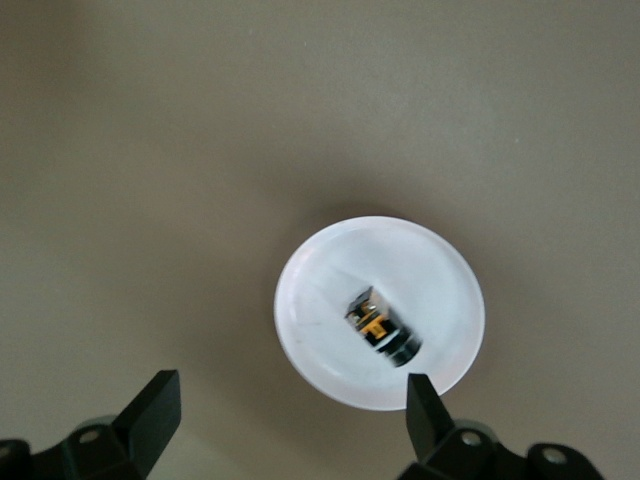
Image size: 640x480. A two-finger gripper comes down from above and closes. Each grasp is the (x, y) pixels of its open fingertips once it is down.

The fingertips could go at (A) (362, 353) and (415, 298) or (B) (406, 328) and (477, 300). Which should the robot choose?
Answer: A

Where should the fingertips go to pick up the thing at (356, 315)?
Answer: [[363, 342], [407, 308]]

